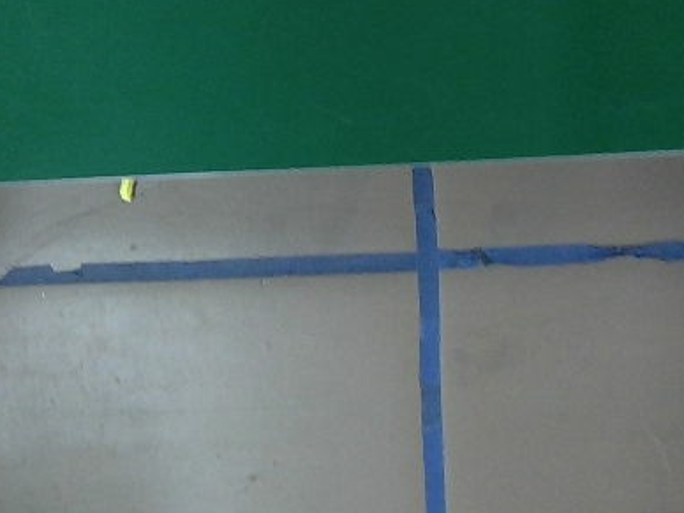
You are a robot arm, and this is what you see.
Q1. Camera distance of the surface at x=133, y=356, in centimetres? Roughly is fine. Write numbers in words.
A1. Forty-two centimetres.

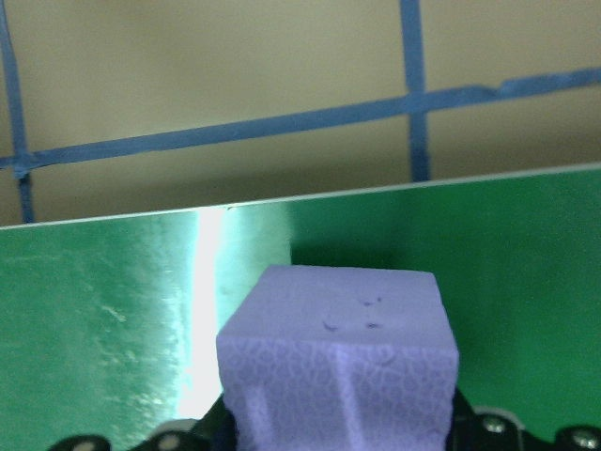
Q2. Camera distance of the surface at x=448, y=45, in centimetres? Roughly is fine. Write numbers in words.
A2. Twenty-three centimetres.

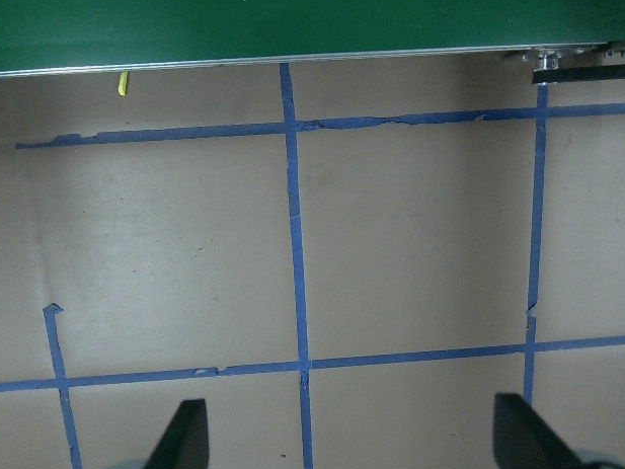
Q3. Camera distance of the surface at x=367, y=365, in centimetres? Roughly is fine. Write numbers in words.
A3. Forty-nine centimetres.

